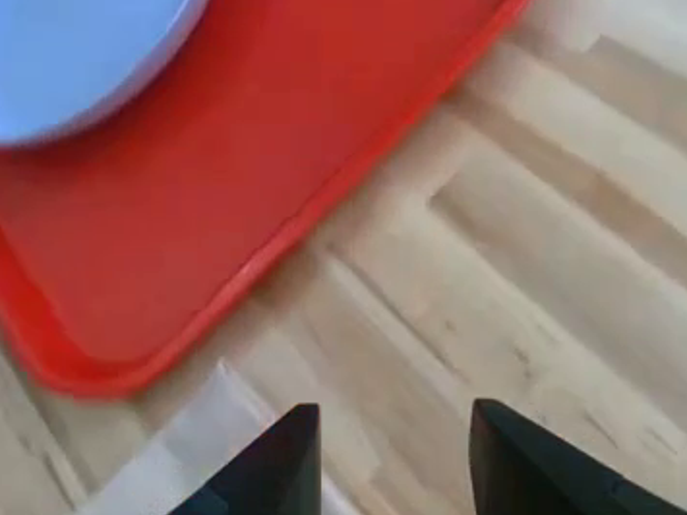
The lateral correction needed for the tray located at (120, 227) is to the left.
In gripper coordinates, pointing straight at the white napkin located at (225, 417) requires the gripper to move down.
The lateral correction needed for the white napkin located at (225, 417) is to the left.
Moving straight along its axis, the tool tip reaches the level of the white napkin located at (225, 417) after 0.170 meters.
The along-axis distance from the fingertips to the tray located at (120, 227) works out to 0.253 meters.
